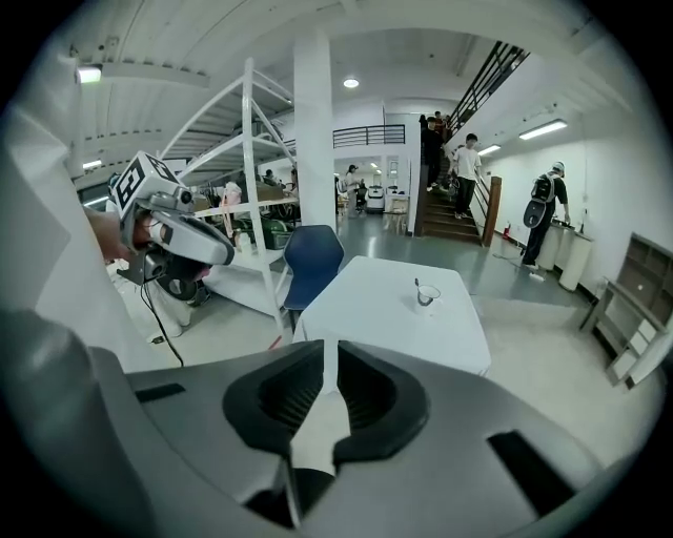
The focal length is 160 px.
[INFO] estimated depth of the narrow slit near <329, 352> (feet): 1.8
[INFO] camera range to the point at <353, 152> (feet): 18.1
[INFO] the point at <340, 135> depth estimate (feet): 17.8
[INFO] the point at <277, 197> camera range (feet): 3.6
[INFO] the point at <271, 221> depth estimate (feet): 4.3
[INFO] 3D dist the narrow slit near <329, 352> to the point at <340, 135> (feet): 24.6
[INFO] distance the point at <353, 152> to the point at <277, 197> (feet): 19.8
[INFO] closer: the point at <443, 245> or the point at <305, 256>: point at <305, 256>
